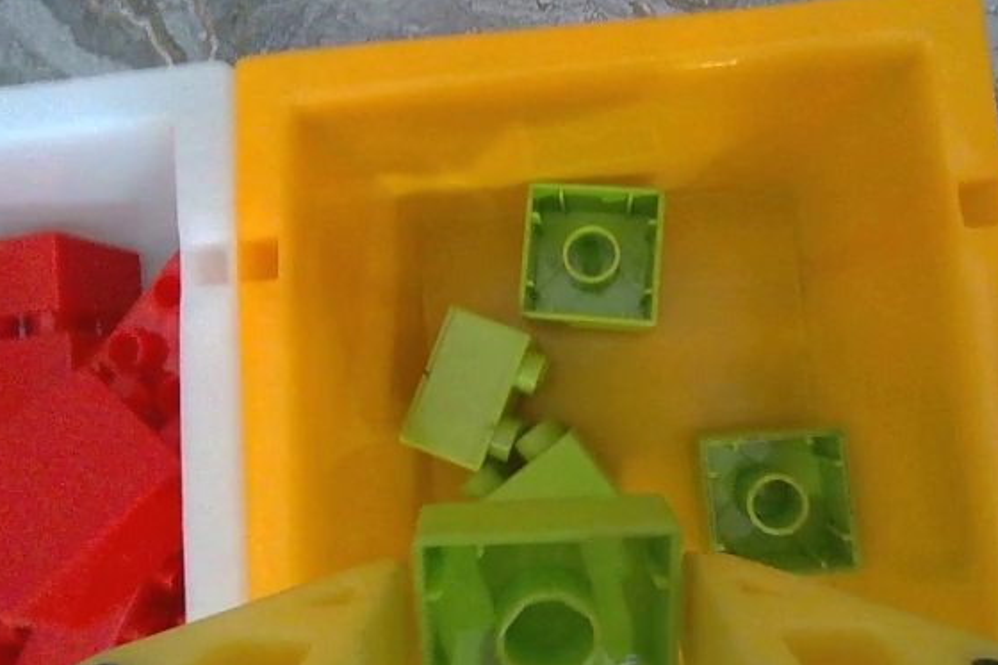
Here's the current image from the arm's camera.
<question>Gripper-to-lime green brick at x=546, y=612 alignment offset, please. Tell me briefly.</question>
<answer>Shift it 0 mm left and 2 mm down.</answer>
<question>Exercise: find the lateral displacement from the fingertips to the orange bin at x=590, y=68. Tell me briefly.</question>
<answer>Just about 7 mm right.</answer>
<question>In gripper-forward terms, how far away is the orange bin at x=590, y=68 from the tips? Tell me briefly.</question>
<answer>Looks like 48 mm.</answer>
